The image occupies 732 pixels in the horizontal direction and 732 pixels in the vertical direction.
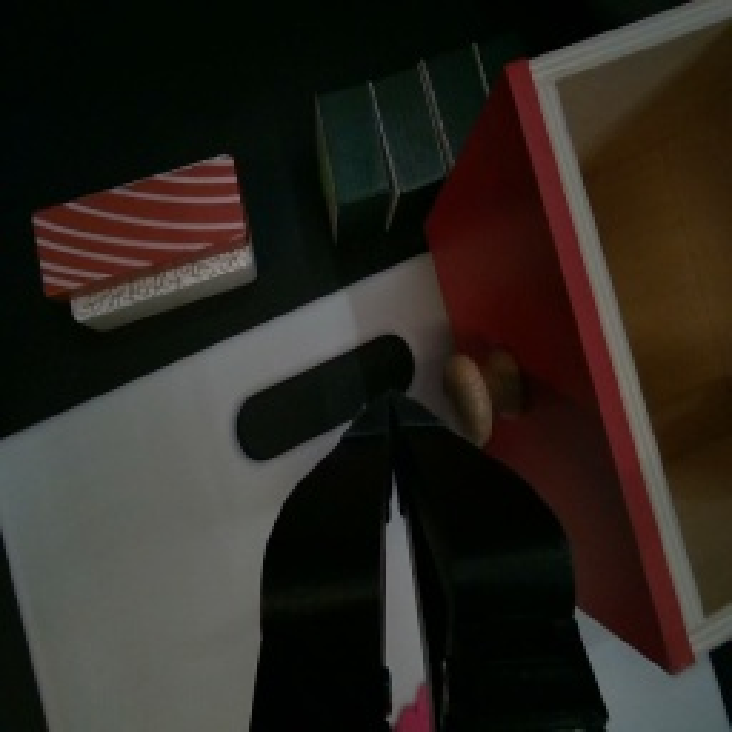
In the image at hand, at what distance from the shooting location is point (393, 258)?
0.718 ft

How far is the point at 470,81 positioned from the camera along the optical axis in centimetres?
18.2

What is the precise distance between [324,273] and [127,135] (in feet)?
0.343

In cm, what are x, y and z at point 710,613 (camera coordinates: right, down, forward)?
(8.6, 4.6, 11.0)

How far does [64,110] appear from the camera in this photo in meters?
0.207

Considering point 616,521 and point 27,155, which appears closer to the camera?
point 616,521

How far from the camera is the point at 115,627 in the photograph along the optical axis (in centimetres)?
19.0

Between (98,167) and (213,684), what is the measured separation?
0.183 metres

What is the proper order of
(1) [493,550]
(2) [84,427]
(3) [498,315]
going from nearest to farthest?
(1) [493,550] → (3) [498,315] → (2) [84,427]

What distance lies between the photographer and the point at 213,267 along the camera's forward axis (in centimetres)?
18.8

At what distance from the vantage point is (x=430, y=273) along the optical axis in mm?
219

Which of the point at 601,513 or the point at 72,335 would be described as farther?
the point at 72,335

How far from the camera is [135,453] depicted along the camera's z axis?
0.197 meters

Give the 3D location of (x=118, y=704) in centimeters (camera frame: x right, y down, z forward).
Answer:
(-10.5, 10.8, 18.8)

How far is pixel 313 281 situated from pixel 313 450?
60 mm

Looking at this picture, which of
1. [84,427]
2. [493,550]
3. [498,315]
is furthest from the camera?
[84,427]

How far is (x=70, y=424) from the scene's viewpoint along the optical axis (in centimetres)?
19.5

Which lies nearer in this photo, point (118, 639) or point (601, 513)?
point (601, 513)

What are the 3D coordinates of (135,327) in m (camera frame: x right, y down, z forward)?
(-0.105, -0.013, 0.202)

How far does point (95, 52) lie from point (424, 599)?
0.766 ft

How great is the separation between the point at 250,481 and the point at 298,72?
151mm

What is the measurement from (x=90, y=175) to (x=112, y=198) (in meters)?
0.043

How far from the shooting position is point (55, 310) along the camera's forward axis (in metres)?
0.199
